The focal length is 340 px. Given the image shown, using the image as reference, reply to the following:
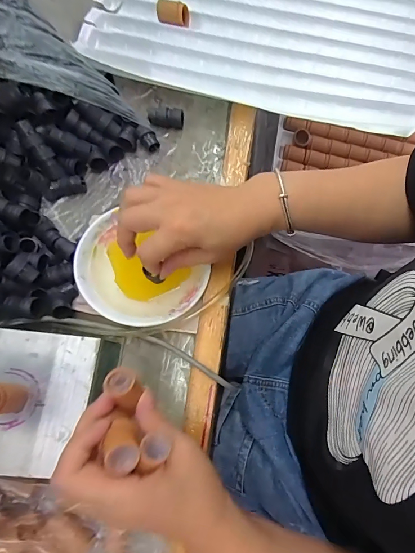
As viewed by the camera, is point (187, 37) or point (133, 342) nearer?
point (133, 342)

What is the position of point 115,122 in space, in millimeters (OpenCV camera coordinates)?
(-96, -171, 440)

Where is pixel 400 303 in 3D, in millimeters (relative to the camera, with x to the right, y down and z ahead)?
(147, 21, 229)

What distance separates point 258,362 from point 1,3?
46.4 centimetres

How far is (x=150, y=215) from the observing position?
1.048ft

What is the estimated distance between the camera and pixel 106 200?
1.439 feet

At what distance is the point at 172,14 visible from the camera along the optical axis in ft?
1.574

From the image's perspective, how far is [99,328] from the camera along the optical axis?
1.230ft

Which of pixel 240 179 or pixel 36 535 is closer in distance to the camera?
pixel 36 535

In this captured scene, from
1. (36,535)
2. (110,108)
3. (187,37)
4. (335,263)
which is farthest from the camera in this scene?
(335,263)

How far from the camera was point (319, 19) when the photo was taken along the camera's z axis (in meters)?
0.455

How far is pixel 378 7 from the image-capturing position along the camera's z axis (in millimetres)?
446

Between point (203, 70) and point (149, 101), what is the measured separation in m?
0.079

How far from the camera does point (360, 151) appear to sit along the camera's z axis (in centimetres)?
55.5

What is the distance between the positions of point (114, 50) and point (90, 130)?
13.1 cm

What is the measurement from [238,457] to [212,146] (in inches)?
15.32

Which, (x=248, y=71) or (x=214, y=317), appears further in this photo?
(x=248, y=71)

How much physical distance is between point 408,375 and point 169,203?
0.243 metres

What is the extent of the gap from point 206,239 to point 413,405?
21.0cm

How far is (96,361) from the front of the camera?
1.081 ft

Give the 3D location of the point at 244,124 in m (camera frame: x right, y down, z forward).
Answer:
(0.053, -0.182, 0.433)

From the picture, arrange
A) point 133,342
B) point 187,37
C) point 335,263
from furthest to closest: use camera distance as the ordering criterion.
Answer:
point 335,263, point 187,37, point 133,342

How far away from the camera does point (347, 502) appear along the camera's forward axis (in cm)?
23.3
